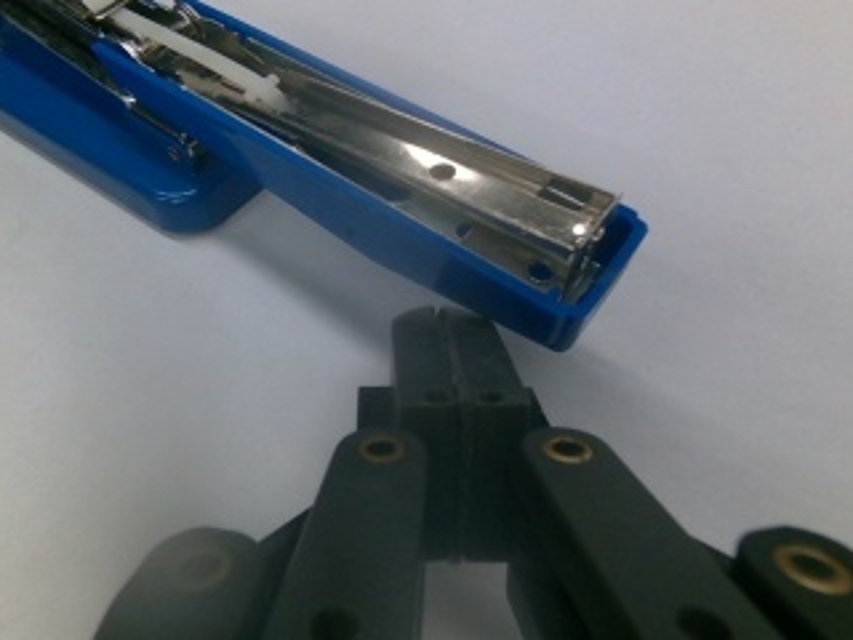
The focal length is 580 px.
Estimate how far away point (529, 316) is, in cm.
8.9
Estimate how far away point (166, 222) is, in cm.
13.1
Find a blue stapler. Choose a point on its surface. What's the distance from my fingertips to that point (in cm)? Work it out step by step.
Where the fingertips would meet: pixel (431, 352), depth: about 11.2 cm
Blue stapler: pixel (187, 113), depth: about 11.5 cm
Forward = object depth - fingertip depth = 11.5 - 11.2 = 0.3 cm
Right of the fingertips: about -4.8 cm
Down from the fingertips: about -4.7 cm
Straight-line distance = sqrt(forward^2 + right^2 + down^2) = sqrt(0.3^2 + (-4.8)^2 + (-4.7)^2) = 6.7 cm
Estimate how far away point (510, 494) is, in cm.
7.3
